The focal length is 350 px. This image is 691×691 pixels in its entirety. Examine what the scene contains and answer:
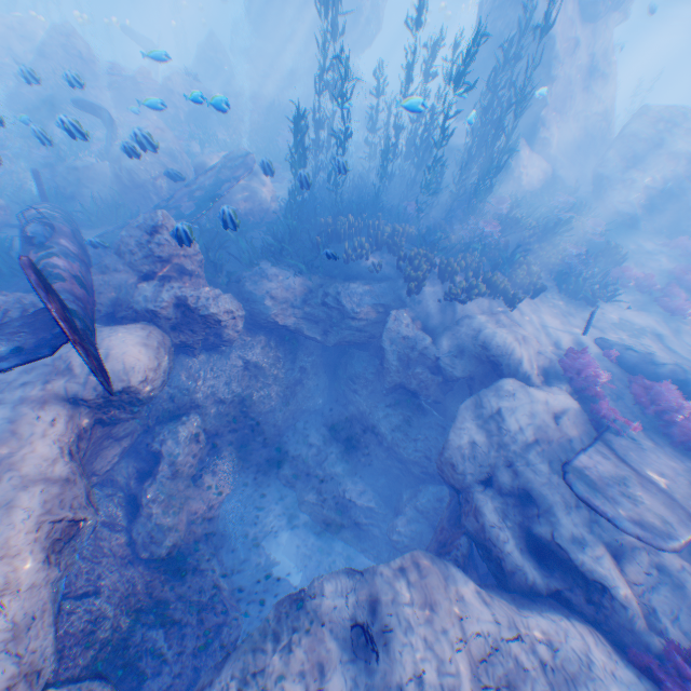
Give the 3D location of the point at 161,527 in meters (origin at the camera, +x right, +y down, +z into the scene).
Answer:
(-4.08, 4.03, 7.65)

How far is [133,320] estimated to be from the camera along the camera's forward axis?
8.21m

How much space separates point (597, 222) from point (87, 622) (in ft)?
69.8

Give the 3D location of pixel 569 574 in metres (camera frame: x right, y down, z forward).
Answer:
(4.14, 4.24, 6.38)

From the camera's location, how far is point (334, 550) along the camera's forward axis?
16.0 metres

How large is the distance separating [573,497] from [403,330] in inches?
222

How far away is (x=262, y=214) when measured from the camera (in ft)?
45.2

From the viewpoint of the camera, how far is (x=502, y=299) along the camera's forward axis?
1096 centimetres

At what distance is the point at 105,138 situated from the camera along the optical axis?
1794 cm

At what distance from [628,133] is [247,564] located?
26796 mm

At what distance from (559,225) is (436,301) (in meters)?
8.30

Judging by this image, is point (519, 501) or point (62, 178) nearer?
point (519, 501)

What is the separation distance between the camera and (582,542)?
6434mm

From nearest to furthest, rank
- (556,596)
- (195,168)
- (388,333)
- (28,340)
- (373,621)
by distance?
(28,340), (373,621), (556,596), (388,333), (195,168)

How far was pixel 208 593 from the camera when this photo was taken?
27.1 ft

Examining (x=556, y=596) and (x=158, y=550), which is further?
(x=158, y=550)

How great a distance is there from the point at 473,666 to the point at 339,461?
25.6ft

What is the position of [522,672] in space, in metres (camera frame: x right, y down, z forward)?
(2.65, 4.90, 5.18)

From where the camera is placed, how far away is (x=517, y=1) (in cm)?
1572

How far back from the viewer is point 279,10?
2783 cm

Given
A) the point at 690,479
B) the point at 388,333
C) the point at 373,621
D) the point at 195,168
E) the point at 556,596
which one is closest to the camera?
the point at 373,621

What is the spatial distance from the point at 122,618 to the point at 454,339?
9.92m

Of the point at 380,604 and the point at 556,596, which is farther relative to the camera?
the point at 556,596
